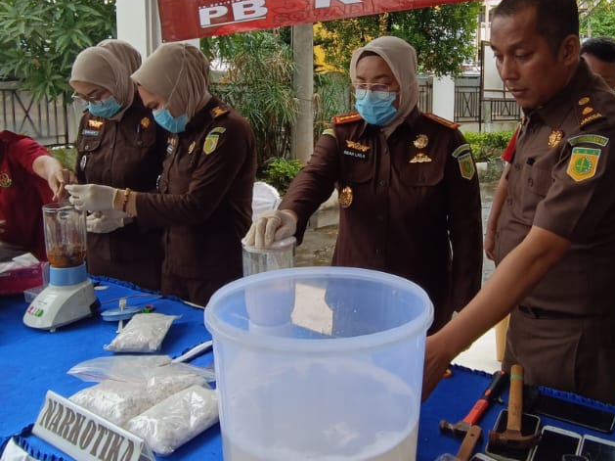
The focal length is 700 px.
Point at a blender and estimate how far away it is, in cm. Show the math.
Pixel: (63, 272)
Opposite edges: (59, 326), (67, 205)
Span in pixels = √((67 − 59)² + (326 − 205)²) = 121 px
Real span ≈ 30.9 cm
Distance from the camera = focal length × real span / span in pixels = 700 × 30.9 / 121 = 178.8 cm
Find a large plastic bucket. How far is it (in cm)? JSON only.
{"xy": [318, 412], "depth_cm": 89.4}
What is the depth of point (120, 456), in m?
1.126
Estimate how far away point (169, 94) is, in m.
2.302
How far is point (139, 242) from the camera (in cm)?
249.9
